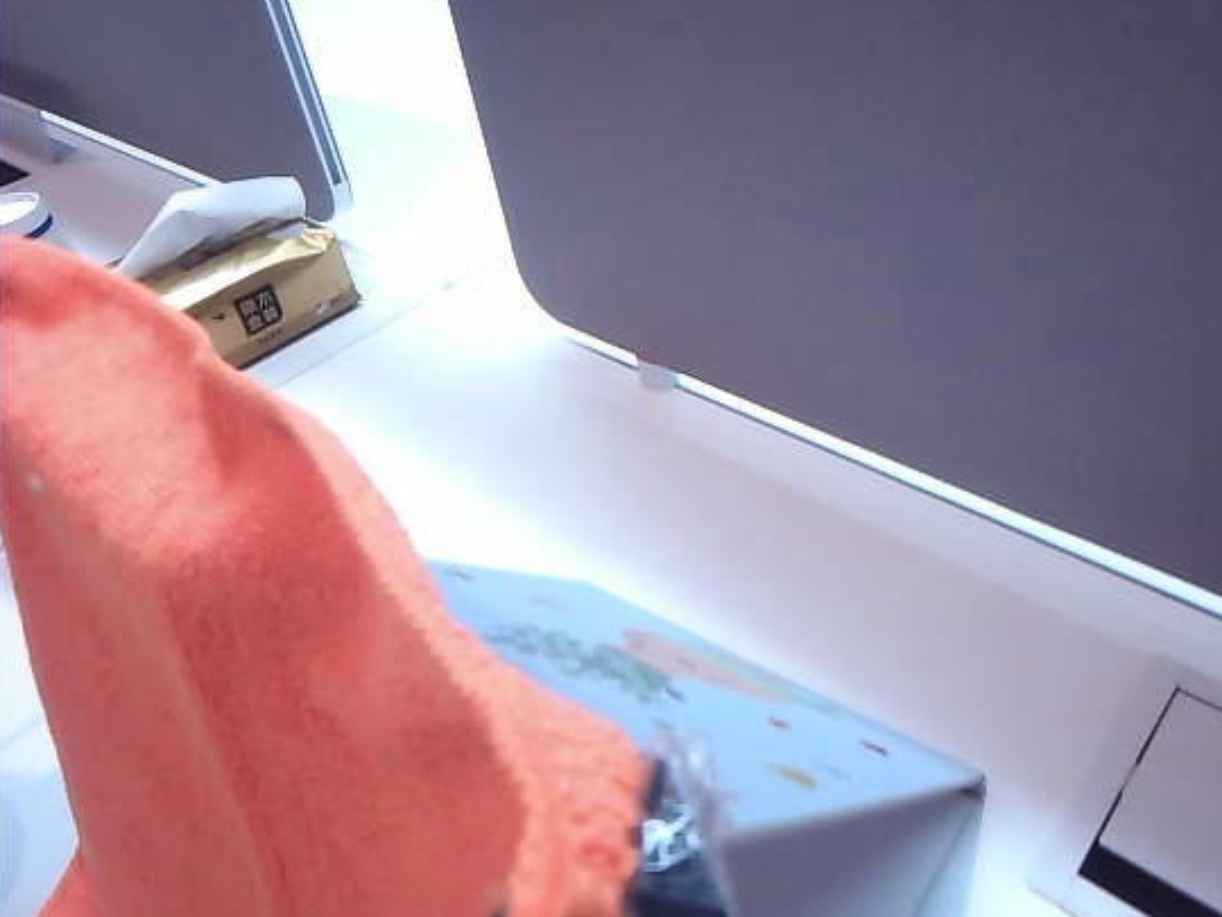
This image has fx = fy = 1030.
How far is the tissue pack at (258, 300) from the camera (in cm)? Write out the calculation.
Actual size ≈ 6.9 cm
Opposite edges: (232, 245), (280, 345)
Size in the image = sqrt((280 - 232)^2 + (345 - 245)^2) = 111 px
Distance from the camera = focal length * actual size / size in the image = 1030 * 6.9 / 111 = 64.0 cm
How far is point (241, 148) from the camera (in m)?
0.809
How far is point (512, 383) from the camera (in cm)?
62.7
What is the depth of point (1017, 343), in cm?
41.9
